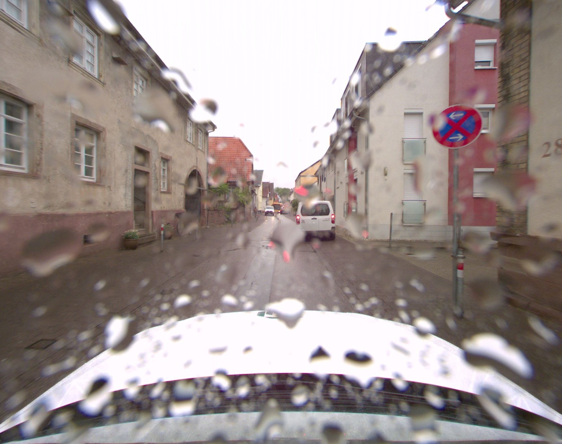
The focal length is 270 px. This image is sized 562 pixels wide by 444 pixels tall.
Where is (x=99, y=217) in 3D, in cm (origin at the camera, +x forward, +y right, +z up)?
(764, -514, 12)

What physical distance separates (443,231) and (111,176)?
13617mm

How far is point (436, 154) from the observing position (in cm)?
1264

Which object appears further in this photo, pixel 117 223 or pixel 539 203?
pixel 117 223

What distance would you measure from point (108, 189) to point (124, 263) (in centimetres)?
270

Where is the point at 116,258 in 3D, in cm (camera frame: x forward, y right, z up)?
(758, -460, -98)

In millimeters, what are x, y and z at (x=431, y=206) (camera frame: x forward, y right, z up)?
(12793, 6922, 722)

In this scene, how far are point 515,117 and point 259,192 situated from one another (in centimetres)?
5976

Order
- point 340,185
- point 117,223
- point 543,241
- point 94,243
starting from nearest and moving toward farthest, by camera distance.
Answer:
point 543,241, point 94,243, point 117,223, point 340,185

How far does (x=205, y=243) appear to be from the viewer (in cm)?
1076

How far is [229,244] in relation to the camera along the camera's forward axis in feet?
35.1

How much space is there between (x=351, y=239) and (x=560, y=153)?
874cm

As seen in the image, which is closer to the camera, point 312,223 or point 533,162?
point 533,162

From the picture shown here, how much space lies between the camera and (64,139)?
20.9 ft

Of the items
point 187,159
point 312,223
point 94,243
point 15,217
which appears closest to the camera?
point 15,217

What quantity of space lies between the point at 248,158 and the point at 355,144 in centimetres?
1756

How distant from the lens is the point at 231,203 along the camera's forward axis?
95.7 feet

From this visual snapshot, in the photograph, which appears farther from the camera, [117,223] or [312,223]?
[312,223]

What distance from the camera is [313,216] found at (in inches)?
473

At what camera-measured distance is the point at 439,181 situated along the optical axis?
41.7ft

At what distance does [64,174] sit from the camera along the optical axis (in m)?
6.43

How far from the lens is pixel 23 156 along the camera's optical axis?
563 cm

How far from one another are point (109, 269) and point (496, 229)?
7.70 m
